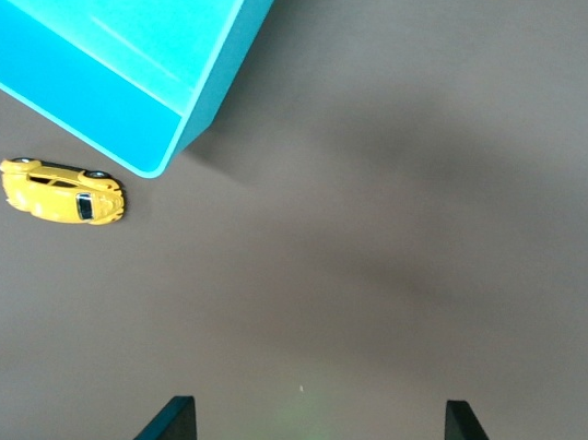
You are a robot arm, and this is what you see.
width across the yellow beetle car @ (62, 192): 5.2 centimeters
the teal bin @ (126, 62) depth value: 33.4 centimeters
Euclidean the yellow beetle car @ (62, 192)–the teal bin @ (126, 62): 12.4 centimeters
